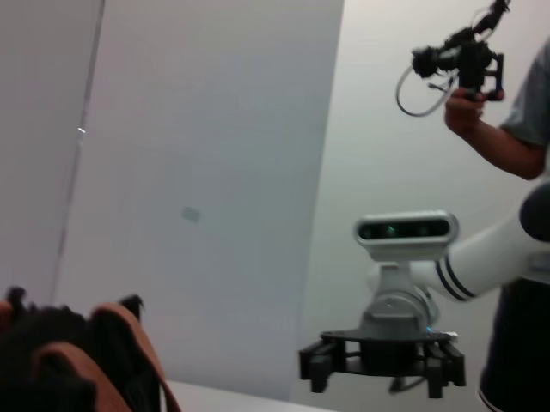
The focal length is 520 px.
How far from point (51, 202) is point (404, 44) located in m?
1.61

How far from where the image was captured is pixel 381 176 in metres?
2.01

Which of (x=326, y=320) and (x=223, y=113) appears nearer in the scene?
(x=223, y=113)

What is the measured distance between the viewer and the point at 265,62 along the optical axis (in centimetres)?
83.1

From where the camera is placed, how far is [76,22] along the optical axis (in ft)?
2.57

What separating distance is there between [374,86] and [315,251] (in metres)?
0.68

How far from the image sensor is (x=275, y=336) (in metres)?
0.81

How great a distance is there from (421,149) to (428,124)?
0.339 ft

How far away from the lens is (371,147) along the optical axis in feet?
6.63

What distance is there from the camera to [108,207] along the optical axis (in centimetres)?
82.4

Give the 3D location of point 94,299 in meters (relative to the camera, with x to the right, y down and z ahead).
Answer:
(-0.273, 0.144, 0.827)

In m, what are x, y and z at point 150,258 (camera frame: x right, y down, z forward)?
(-0.187, 0.080, 0.830)

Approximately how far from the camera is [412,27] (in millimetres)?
2014

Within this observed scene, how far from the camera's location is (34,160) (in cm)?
75.7

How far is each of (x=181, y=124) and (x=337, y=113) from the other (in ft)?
4.26

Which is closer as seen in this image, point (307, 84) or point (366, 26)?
point (307, 84)

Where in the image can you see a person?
(506, 146)
